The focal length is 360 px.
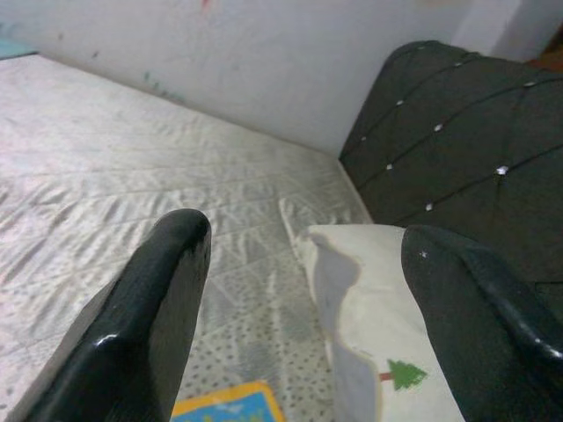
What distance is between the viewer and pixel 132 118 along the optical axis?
112.0cm

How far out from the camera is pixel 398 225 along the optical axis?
1023mm

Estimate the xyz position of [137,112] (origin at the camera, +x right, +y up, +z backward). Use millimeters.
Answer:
(-495, 325, -1174)

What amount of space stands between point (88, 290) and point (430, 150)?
0.883m

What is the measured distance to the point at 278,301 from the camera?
0.696 meters

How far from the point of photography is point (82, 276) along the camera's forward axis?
566mm

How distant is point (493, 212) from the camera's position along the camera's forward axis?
0.748 m

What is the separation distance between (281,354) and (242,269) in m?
0.200

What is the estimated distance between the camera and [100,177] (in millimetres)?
800

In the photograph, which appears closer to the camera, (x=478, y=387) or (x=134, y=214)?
(x=478, y=387)

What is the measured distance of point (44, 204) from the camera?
666 mm

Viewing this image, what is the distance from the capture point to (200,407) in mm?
461

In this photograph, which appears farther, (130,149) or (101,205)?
(130,149)

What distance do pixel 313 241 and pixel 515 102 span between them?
55.3 centimetres

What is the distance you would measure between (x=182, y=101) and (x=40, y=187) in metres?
0.810

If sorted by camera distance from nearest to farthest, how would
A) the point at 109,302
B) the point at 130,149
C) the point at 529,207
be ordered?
the point at 109,302 → the point at 529,207 → the point at 130,149

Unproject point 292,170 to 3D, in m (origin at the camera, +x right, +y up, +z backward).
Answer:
(0.023, 0.137, -1.261)

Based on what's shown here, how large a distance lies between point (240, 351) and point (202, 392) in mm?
94

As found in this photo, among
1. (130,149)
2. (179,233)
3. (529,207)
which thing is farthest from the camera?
(130,149)

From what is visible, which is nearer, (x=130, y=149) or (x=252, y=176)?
(x=130, y=149)

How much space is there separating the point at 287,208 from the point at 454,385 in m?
0.941

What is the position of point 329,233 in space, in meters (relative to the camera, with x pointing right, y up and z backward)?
(0.096, -0.053, -0.785)

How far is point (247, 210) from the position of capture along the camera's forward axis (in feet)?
3.045
